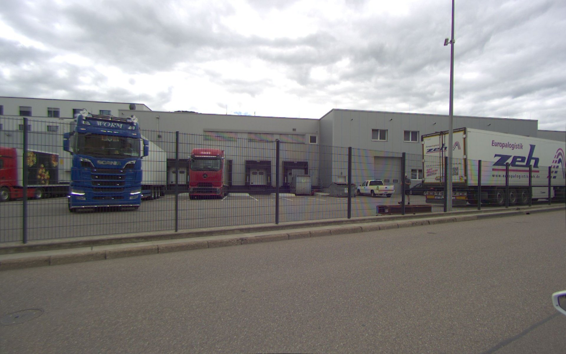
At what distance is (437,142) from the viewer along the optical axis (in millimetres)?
16156

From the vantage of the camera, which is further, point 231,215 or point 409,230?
point 231,215

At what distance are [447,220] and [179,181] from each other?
110 ft

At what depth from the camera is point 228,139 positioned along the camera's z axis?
3865cm

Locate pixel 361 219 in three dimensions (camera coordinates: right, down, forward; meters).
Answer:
(2.36, 1.18, 8.95)

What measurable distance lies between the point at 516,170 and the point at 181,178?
34.2 m

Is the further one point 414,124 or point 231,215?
point 414,124

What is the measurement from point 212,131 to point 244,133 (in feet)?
13.6

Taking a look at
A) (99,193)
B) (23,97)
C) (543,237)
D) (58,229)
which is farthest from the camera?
(23,97)

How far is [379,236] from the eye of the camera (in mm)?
7385

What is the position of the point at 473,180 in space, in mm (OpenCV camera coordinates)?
(9879, 99, 15206)

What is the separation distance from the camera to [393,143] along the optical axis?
3610cm

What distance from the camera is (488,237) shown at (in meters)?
7.52

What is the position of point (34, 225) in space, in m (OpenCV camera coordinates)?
(-6.26, 1.11, 7.25)

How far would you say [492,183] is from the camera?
16069 millimetres

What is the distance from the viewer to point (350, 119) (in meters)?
35.1

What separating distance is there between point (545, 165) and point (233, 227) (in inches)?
858

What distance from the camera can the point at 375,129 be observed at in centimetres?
3609

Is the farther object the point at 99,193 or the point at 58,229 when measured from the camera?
the point at 99,193

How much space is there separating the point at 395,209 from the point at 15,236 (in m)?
10.5

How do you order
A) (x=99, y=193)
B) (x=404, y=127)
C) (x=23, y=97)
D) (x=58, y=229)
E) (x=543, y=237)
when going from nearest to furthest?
(x=58, y=229)
(x=543, y=237)
(x=99, y=193)
(x=404, y=127)
(x=23, y=97)

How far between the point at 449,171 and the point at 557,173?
1339 cm

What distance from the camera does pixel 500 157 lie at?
16.4m
